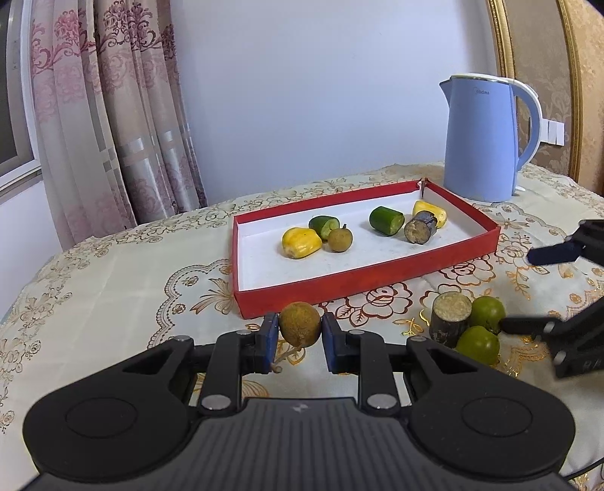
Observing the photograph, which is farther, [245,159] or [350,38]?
[245,159]

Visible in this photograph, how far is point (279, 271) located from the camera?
1.061 feet

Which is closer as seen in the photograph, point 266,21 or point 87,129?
point 87,129

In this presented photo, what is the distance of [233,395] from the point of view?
0.064 m

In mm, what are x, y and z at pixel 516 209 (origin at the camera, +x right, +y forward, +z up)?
(379, 387, 73)

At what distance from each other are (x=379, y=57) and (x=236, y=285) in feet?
3.265

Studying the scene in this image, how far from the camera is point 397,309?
0.247 meters

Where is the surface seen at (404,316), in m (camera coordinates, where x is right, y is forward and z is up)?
(0.093, 0.238, -0.058)

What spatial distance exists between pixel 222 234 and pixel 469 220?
366 millimetres

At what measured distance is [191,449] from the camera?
0.044 metres

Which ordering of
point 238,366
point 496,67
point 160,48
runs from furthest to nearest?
point 160,48 → point 496,67 → point 238,366

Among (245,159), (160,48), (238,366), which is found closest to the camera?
(238,366)

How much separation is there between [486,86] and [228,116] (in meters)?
1.008

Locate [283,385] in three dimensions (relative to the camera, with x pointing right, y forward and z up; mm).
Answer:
(-13, 197, -101)

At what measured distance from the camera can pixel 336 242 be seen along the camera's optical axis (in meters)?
0.329

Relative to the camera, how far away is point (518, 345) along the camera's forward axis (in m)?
0.179

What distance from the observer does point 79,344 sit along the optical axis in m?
0.244

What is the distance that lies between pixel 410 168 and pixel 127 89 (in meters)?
0.822

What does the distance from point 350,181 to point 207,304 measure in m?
0.414

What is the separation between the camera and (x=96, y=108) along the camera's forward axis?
572mm

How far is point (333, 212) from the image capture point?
421 millimetres

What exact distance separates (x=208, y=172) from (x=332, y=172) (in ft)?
1.847
